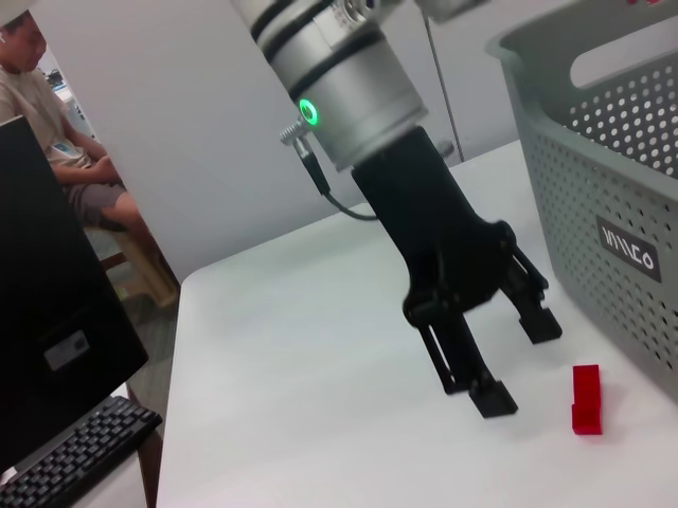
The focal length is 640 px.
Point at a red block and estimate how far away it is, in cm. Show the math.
Location: (585, 398)
Edges: (574, 400), (600, 399)
Size in the image = sqrt((600 - 574)**2 + (400 - 399)**2) = 26 px
Physical size ~ 1.5 cm
Depth = focal length * physical size / size in the image = 640 * 1.5 / 26 = 36.9 cm
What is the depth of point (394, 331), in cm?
52.9
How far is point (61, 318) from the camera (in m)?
0.746
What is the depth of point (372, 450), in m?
0.427
